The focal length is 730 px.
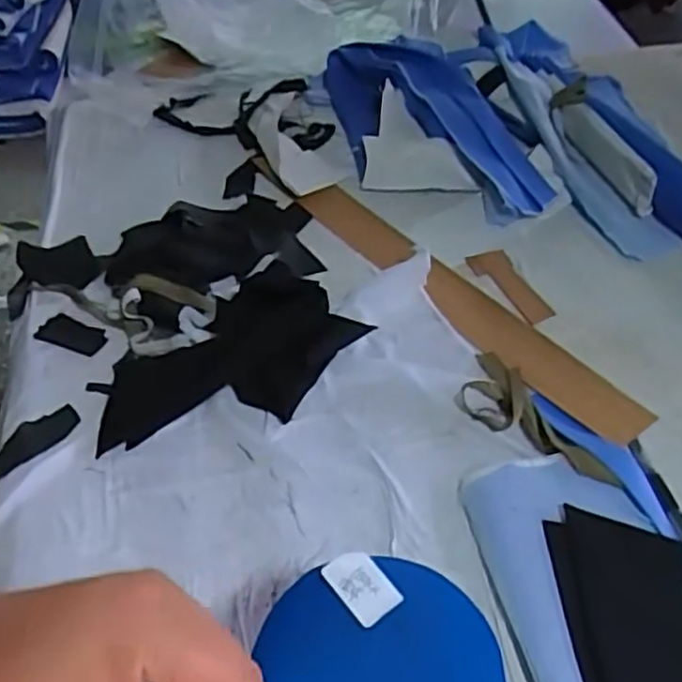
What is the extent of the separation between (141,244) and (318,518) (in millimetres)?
333

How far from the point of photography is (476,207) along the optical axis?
2.516ft

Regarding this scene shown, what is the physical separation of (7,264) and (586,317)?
72.91 inches

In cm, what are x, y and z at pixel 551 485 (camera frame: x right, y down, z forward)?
(14.9, 10.3, 51.8)

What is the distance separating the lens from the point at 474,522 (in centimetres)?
51.2

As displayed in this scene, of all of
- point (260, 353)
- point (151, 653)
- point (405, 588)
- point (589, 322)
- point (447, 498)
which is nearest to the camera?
point (151, 653)

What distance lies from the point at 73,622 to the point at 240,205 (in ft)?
1.93

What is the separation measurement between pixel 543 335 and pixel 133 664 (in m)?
0.49

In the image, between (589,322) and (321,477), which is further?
(589,322)

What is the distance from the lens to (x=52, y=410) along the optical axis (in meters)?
0.59

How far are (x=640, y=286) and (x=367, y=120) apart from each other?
369 millimetres

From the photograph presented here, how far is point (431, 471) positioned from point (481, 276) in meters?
0.23

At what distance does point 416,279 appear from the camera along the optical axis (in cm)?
66.7

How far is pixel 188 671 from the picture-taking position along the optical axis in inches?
9.10

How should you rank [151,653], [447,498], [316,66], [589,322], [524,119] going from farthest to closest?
[316,66] → [524,119] → [589,322] → [447,498] → [151,653]

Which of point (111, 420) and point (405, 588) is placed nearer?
point (405, 588)

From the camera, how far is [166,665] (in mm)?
231

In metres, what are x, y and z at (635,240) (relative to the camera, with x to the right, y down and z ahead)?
(0.298, -0.102, 0.740)

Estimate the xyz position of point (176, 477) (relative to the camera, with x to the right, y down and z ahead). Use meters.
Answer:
(-0.123, 0.102, 0.545)

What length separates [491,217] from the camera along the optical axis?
29.65 inches

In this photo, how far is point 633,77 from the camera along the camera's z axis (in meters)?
1.00

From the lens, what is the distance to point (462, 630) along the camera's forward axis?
0.34 metres

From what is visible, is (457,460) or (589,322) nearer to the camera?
(457,460)
